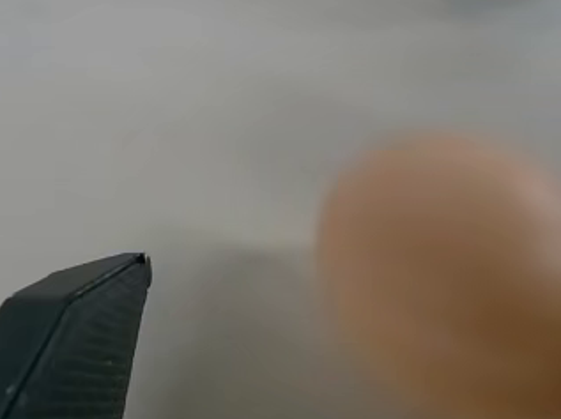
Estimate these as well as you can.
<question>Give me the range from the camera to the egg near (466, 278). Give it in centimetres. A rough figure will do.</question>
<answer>9 cm</answer>
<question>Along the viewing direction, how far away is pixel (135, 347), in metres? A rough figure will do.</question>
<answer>0.10 m</answer>
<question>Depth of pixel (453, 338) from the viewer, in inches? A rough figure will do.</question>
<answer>4 in</answer>
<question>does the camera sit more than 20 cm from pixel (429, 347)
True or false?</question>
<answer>false</answer>
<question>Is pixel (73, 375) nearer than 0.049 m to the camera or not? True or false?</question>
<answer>false</answer>
